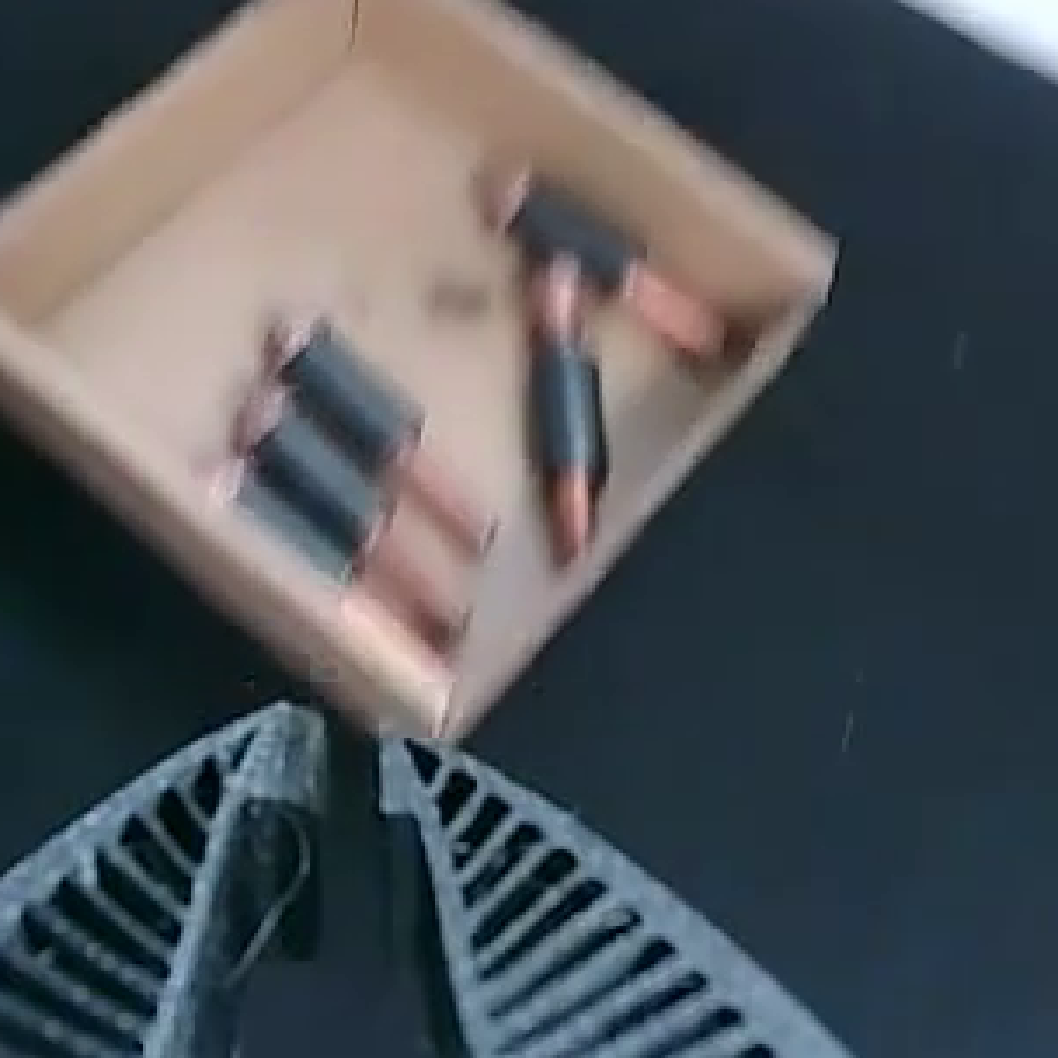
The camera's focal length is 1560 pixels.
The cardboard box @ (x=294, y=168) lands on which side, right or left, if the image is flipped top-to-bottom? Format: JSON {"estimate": "left"}
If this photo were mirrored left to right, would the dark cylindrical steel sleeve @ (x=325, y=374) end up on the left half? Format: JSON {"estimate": "no"}
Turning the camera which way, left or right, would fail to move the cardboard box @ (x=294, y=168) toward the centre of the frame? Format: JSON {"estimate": "right"}
